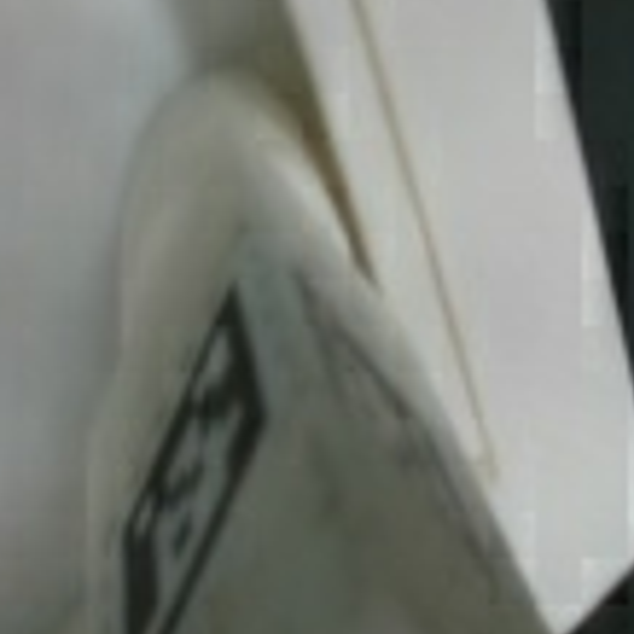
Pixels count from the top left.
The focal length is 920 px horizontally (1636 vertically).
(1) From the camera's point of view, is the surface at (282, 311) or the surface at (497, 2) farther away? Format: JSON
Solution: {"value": "surface at (497, 2)"}
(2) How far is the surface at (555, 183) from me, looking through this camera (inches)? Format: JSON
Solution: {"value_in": 5.0}
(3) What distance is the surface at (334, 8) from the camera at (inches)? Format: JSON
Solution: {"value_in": 4.6}
